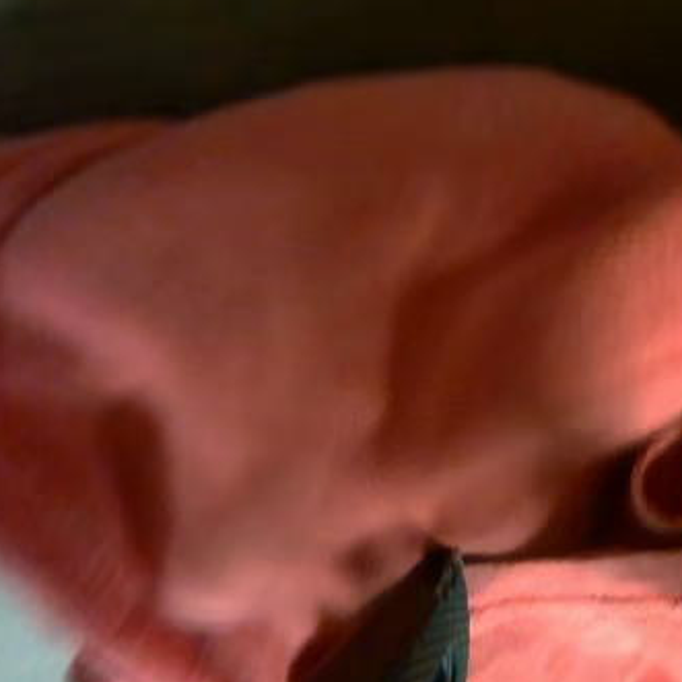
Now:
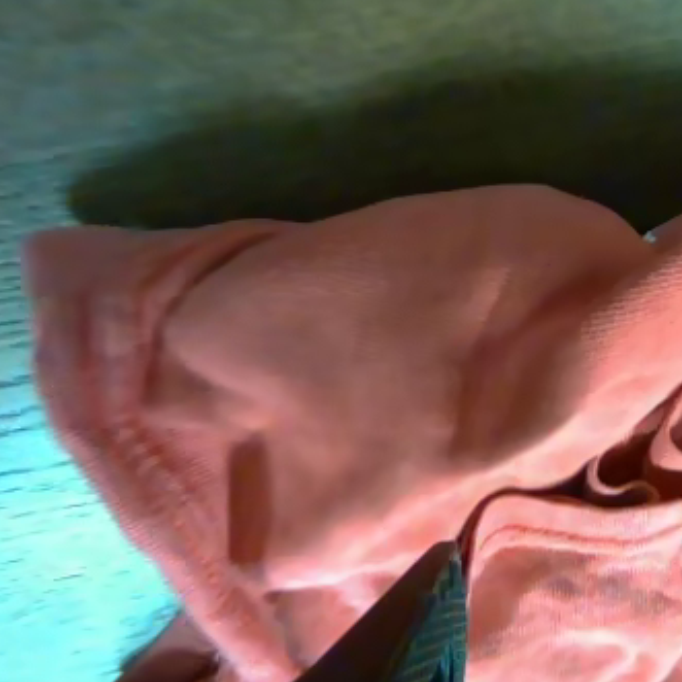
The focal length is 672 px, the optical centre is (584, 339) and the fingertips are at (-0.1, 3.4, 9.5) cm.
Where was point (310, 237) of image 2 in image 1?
[189, 143]
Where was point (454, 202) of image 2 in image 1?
[400, 91]
